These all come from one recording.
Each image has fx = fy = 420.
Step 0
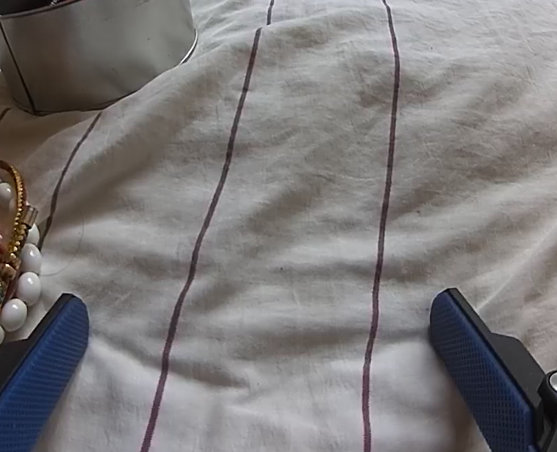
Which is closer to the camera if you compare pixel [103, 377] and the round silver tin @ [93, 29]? pixel [103, 377]
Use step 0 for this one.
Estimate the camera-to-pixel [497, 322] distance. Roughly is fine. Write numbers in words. one hundred seven millimetres
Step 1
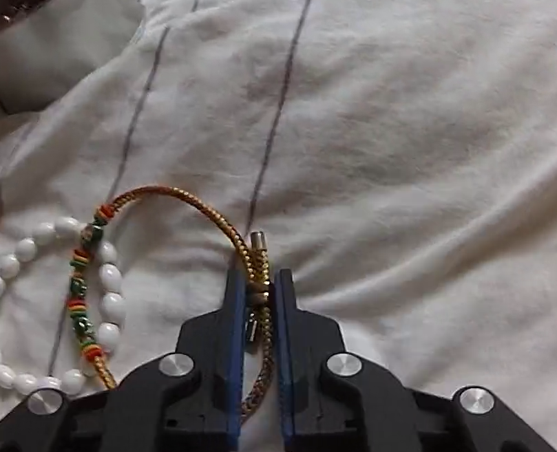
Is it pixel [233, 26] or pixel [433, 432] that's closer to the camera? pixel [433, 432]
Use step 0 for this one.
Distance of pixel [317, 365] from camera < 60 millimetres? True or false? false
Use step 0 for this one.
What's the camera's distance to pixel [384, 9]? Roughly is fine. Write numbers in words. one hundred seventy millimetres
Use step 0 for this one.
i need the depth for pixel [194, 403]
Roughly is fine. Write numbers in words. one hundred one millimetres
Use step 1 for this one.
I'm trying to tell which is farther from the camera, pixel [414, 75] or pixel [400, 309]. pixel [414, 75]
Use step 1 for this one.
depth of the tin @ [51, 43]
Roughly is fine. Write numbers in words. one hundred fifty-one millimetres
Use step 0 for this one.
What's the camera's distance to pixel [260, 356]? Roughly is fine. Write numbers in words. one hundred nine millimetres
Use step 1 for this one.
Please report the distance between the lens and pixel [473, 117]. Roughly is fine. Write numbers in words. one hundred twenty-eight millimetres
